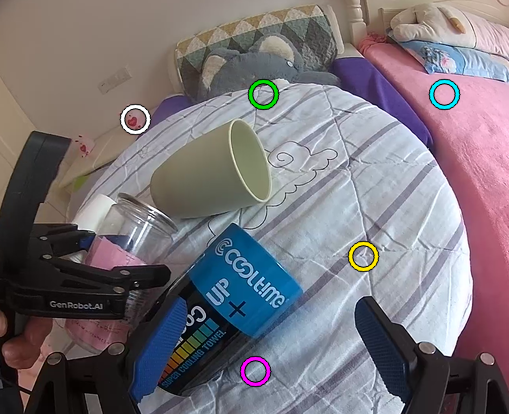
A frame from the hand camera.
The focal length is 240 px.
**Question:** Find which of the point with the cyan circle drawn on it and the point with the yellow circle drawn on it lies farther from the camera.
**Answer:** The point with the cyan circle drawn on it

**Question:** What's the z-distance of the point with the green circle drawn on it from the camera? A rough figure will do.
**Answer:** 0.38 metres

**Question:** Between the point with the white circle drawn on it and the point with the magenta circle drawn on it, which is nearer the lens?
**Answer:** The point with the magenta circle drawn on it

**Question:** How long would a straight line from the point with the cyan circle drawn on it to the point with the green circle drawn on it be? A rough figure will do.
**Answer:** 0.56 metres

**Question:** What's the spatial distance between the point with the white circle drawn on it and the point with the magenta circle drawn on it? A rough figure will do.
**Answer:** 1.33 metres

